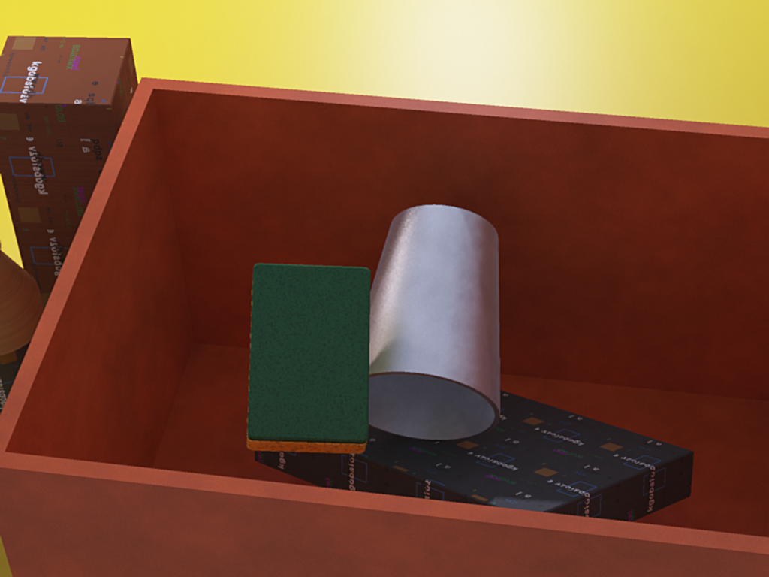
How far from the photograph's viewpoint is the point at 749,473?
1.184m

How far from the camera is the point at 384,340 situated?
40.69 inches

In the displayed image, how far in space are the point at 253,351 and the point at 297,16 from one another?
0.593 meters

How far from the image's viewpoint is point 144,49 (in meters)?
1.515

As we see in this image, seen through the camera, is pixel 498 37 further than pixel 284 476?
Yes

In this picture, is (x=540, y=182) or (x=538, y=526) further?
(x=540, y=182)

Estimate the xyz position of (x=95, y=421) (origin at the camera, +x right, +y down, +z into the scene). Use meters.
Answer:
(-0.162, 0.075, 1.079)

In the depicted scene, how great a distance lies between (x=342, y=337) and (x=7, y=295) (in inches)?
9.06

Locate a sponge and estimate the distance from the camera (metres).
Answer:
(309, 359), 1.001 metres

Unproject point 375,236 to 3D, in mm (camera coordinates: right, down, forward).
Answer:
(-6, -32, 1183)

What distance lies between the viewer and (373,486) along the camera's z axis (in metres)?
1.065

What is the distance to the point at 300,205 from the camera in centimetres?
117.5

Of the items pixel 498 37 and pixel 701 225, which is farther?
pixel 498 37

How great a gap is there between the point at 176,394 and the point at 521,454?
0.275 metres

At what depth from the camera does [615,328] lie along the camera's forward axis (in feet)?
3.946

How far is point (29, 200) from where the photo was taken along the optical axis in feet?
3.892

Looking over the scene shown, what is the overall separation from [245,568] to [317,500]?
0.071m

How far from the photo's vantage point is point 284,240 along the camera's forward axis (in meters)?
1.199
